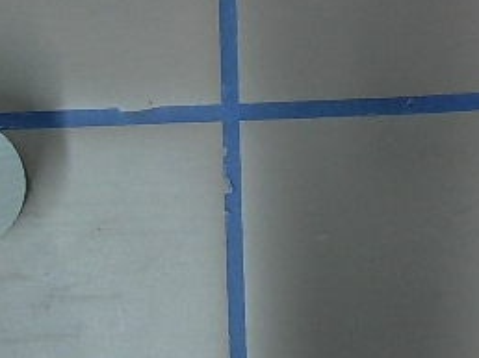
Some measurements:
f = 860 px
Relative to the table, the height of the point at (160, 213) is 0 cm.
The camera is 49 cm above the table.
